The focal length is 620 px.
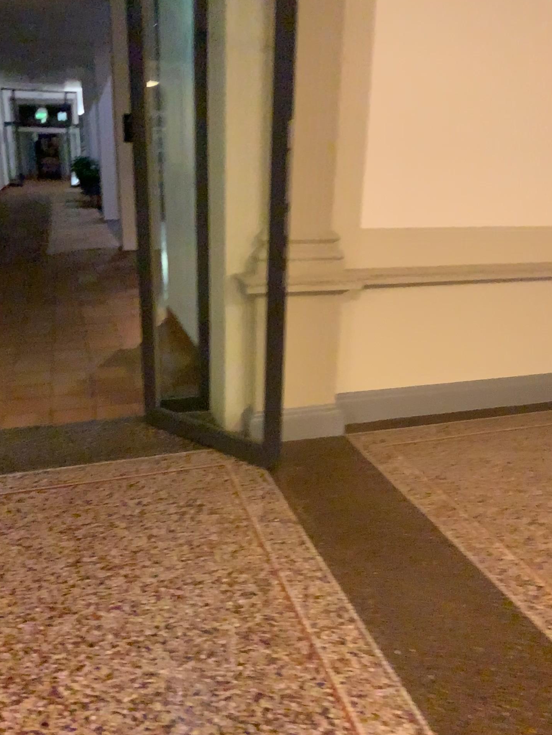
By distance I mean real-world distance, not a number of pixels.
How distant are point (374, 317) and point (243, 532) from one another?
1.54 metres

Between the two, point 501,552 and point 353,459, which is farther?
point 353,459

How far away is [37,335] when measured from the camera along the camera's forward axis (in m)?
4.97

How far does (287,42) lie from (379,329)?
1.56m

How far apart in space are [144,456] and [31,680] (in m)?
1.38

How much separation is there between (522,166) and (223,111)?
1.75 metres

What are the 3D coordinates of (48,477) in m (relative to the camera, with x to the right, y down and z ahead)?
(-1.04, 0.50, 2.84)

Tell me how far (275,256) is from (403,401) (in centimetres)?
143

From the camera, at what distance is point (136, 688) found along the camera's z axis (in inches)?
68.8

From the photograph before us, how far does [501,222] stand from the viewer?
356 cm

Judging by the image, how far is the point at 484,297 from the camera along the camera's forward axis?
371cm

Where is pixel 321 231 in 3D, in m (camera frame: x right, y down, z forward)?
(0.24, -0.71, 3.19)

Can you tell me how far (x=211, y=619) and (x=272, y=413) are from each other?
43.3 inches

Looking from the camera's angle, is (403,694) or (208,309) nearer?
(403,694)

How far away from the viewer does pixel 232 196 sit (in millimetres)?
3000

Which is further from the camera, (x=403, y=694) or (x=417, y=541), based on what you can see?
(x=417, y=541)

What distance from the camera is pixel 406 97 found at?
10.3 feet

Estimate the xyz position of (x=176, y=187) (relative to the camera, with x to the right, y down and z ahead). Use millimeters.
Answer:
(-769, -1396, 4784)

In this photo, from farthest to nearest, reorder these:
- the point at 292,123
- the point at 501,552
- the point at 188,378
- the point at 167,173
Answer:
the point at 167,173 > the point at 188,378 > the point at 292,123 > the point at 501,552

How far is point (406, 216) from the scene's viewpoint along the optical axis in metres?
3.37

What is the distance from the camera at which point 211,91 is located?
293cm

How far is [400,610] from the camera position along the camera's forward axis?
209 cm

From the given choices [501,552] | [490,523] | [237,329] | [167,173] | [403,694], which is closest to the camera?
[403,694]
